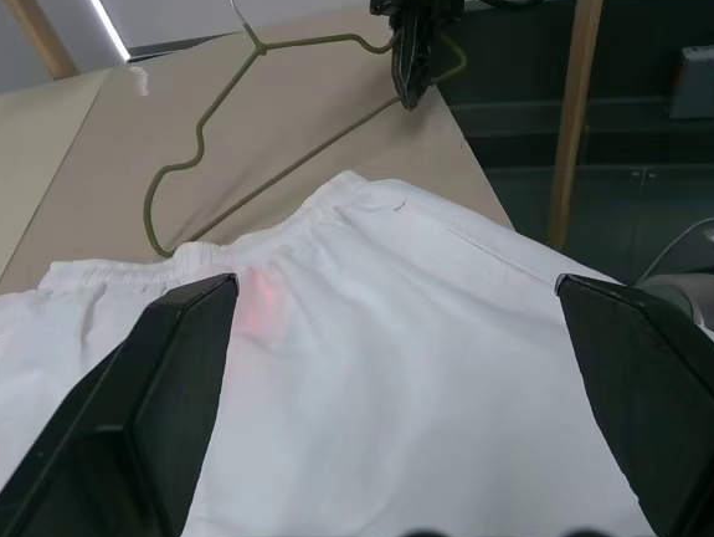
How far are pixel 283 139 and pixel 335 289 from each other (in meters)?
0.204

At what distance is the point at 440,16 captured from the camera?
35.9 cm

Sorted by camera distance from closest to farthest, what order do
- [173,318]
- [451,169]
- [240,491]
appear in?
[173,318], [240,491], [451,169]

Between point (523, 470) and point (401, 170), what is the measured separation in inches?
9.35

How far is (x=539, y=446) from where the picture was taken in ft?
0.672

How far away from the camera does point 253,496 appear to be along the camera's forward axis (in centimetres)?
21.3

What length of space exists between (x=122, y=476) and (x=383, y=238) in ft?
0.812

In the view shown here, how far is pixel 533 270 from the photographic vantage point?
25.1cm

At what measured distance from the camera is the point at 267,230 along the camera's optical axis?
0.346 metres

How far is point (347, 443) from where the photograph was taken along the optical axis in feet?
0.733

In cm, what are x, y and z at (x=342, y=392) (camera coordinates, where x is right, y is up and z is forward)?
(-0.8, -6.1, 24.2)

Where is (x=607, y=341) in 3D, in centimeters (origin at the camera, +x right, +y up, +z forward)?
(4.4, -1.3, 8.6)

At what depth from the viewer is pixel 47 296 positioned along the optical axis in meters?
0.322

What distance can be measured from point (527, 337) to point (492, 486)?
3.02 inches

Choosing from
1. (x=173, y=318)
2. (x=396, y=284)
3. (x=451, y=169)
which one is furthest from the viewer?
(x=451, y=169)

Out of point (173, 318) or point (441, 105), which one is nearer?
point (173, 318)

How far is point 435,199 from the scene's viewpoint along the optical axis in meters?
0.297

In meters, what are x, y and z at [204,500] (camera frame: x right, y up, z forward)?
(-0.068, -0.104, 0.215)

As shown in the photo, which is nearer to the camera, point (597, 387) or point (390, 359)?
point (597, 387)

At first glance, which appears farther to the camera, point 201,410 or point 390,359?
point 390,359

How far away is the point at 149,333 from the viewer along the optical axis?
72 millimetres

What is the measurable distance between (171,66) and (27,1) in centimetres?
19.1

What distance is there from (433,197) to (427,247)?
1.38 inches
